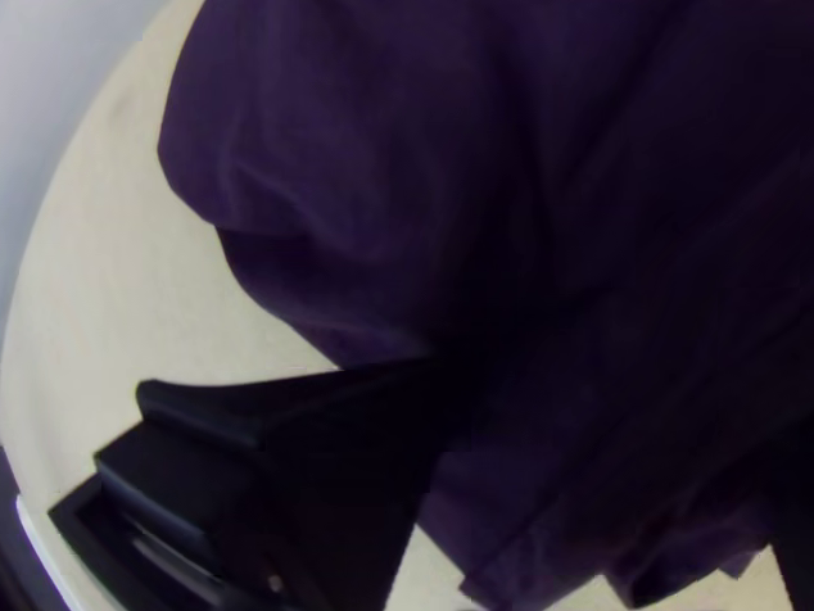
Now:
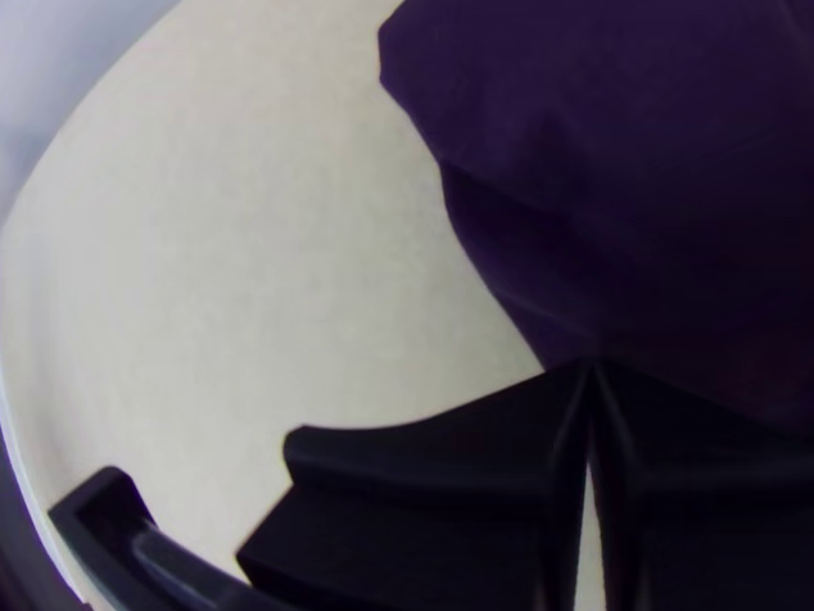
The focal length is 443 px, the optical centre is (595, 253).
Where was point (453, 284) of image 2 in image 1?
[265, 315]
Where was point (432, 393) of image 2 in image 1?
hidden
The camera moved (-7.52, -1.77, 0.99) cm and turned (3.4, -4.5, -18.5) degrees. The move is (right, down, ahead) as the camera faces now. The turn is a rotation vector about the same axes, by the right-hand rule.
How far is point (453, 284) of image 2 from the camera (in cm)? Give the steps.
In image 1: (265, 315)
Lens distortion: too large to triangulate
Depth ≈ 13.5 cm
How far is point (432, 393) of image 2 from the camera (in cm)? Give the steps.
In image 1: hidden, so can't triangulate
Depth ≈ 13.3 cm
